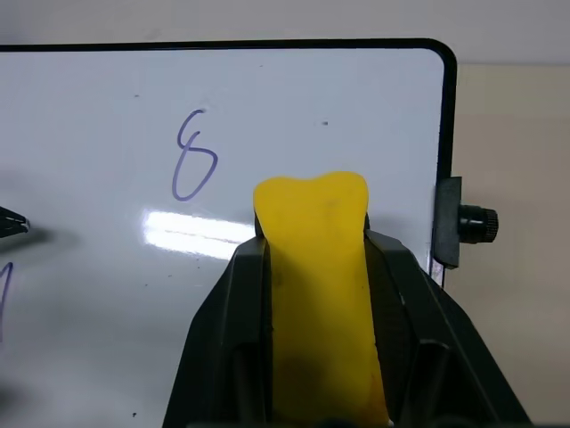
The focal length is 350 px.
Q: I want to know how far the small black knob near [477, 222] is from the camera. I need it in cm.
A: 11.1 centimetres
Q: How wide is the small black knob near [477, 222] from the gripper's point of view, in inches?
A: 0.5 inches
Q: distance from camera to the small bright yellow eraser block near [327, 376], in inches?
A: 3.3 inches
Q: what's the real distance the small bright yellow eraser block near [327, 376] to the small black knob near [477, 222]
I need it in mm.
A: 68 millimetres
